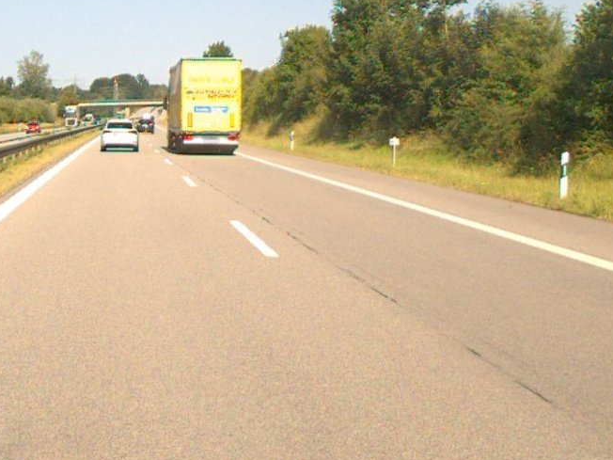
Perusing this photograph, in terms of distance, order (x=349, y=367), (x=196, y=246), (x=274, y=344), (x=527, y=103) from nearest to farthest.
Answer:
(x=349, y=367), (x=274, y=344), (x=196, y=246), (x=527, y=103)

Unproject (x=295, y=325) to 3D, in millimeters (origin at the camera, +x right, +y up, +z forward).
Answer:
(-86, -683, 11643)

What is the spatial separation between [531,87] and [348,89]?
92.0ft

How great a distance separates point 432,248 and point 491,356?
27.4 feet

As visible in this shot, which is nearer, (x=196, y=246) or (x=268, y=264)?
(x=268, y=264)

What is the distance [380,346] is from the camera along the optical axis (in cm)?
1055

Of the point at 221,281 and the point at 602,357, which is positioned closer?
the point at 602,357

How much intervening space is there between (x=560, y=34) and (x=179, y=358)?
141 feet

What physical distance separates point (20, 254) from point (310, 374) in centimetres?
846

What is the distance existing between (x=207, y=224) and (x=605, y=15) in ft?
71.7

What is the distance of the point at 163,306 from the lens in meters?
12.6

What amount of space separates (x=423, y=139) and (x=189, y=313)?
4738 centimetres

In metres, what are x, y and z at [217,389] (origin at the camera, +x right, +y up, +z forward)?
(-0.51, -0.87, 8.81)

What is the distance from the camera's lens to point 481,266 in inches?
653

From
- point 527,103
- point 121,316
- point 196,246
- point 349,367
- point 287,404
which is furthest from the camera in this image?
point 527,103

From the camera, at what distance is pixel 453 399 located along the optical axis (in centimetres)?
862

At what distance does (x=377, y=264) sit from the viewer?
1652 cm

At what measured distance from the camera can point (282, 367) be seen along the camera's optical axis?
960cm

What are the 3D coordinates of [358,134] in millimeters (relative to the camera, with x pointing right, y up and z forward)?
(2453, 4321, 72895)

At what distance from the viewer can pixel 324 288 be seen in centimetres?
1413

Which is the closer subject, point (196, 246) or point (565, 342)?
point (565, 342)

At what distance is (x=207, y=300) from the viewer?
13010 mm

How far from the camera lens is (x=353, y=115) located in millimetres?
76286
